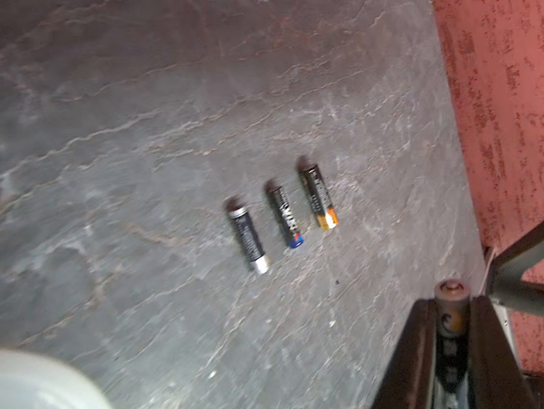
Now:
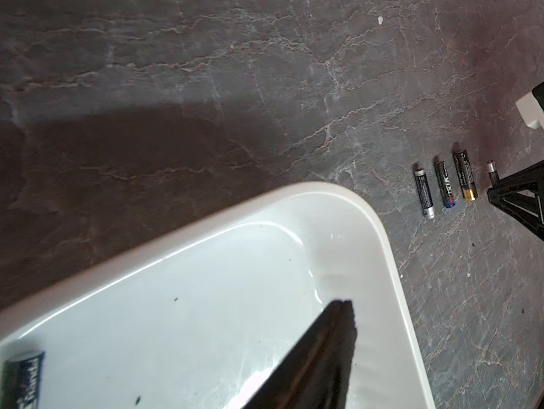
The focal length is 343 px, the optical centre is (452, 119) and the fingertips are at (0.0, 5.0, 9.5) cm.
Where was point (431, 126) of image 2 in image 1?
[259, 139]
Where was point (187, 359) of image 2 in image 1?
out of view
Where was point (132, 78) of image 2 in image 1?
out of view
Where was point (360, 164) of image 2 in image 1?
[104, 226]
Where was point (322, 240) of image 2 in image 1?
out of view
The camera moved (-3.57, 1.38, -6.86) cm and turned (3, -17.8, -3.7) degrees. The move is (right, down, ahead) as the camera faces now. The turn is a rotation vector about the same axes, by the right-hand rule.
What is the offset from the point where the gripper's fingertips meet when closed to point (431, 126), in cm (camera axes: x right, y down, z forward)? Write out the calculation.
In image 1: (259, 139)
Lens distortion: small
Without the rotation = (259, 139) rotated by (-3, 17.8, 3.7) degrees = (380, 146)
Shift in x = 380 − 431 = -51 px
Pixels from centre = 380 − 452 = -72 px
Depth = (focal length × move right − pixels from centre × move ahead) ÷ shift = (343 × (-3.57) − (-72) × (-6.86)) ÷ (-51) = (-1224.51 − 493.92) ÷ (-51) = -1718.43 ÷ (-51) = 33.7 cm
Right of the camera = (x − centre x) × depth ÷ focal length = (431 − 452) × 33.7 ÷ 343 = -2.1 cm
Down from the camera = (y − centre y) × depth ÷ focal length = (126 − 119) × 33.7 ÷ 343 = 0.7 cm
From the fingertips = (right, down, depth) − fingertips = (-2.1, 0.7, 33.7) − (0.0, 5.0, 9.5) = (-2.1, -4.3, 24.2) cm
Between the fingers? no
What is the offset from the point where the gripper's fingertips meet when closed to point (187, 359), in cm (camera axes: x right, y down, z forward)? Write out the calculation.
In image 1: out of view, so can't triangulate
Estimated depth ≈ 16.4 cm
Right of the camera ≈ -12.7 cm
Down from the camera ≈ 10.8 cm
From the fingertips = (right, down, depth) − fingertips = (-12.7, 10.8, 16.4) − (0.0, 5.0, 9.5) = (-12.7, 5.8, 6.9) cm
Between the fingers? no
